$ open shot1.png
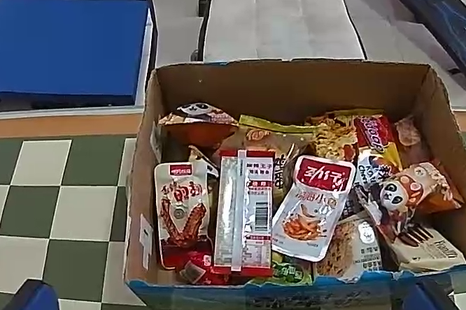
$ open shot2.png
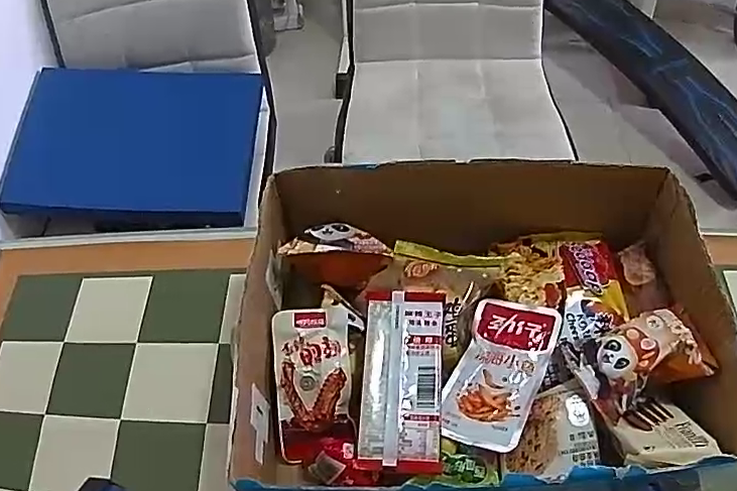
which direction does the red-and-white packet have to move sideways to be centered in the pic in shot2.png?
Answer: left
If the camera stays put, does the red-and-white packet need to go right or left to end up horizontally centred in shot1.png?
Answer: left
